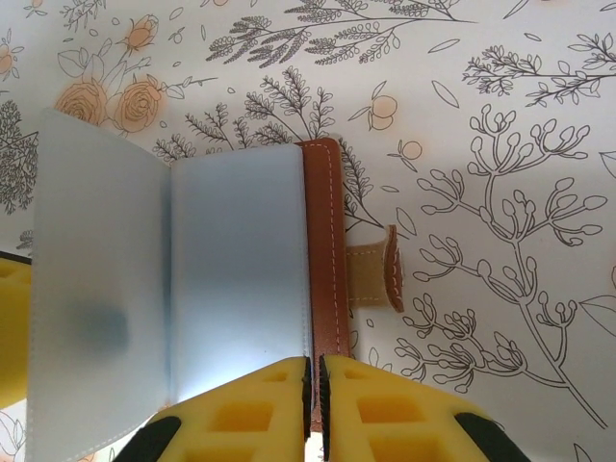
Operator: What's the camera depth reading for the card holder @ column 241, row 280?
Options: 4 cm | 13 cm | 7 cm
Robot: 13 cm
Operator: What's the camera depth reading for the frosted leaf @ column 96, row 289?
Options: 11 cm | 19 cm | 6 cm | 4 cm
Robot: 11 cm
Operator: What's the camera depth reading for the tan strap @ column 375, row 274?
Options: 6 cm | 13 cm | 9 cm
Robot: 13 cm
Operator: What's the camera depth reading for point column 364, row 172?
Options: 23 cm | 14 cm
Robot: 14 cm
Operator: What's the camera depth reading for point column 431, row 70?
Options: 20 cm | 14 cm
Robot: 14 cm
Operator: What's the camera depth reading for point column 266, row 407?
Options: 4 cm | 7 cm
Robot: 7 cm
